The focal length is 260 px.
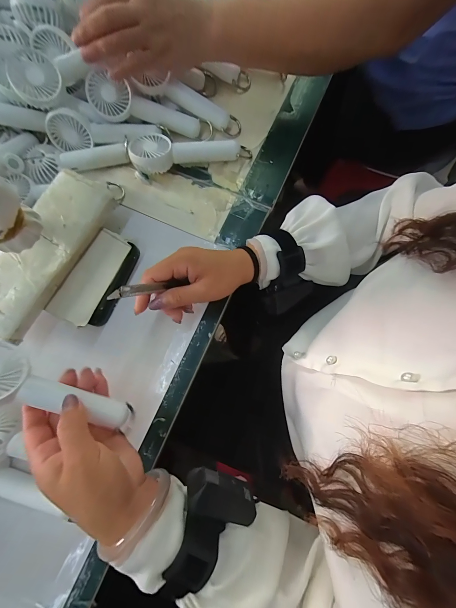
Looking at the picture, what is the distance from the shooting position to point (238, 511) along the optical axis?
0.238 meters

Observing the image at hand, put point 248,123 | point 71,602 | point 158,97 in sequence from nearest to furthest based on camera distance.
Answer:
point 71,602 < point 158,97 < point 248,123

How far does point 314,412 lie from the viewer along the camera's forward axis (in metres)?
0.238

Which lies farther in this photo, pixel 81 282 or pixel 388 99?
pixel 388 99

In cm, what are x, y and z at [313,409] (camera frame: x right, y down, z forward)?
(7.9, 9.8, 24.1)

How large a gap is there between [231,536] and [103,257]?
0.321 meters

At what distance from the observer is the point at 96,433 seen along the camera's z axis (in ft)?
0.815

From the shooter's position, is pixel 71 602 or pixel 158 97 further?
pixel 158 97

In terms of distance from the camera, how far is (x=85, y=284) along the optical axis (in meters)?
0.316

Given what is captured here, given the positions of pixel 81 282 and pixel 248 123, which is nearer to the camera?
pixel 81 282

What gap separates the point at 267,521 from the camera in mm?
254

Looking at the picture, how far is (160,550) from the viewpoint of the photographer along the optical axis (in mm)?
206

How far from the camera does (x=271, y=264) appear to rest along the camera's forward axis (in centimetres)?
30.6

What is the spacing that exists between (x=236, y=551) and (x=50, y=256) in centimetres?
35.2

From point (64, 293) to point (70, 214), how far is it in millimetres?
95

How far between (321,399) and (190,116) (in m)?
0.402

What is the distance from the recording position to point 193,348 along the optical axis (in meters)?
0.331

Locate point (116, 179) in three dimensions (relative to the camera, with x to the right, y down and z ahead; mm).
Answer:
(-159, -178, 374)

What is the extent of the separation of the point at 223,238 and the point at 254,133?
0.600ft

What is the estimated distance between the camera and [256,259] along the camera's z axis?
11.87 inches

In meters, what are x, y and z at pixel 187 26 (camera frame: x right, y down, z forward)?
(-0.047, -0.322, 0.303)

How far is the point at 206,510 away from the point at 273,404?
0.311 meters

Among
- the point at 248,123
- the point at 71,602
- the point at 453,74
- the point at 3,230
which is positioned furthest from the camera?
the point at 453,74
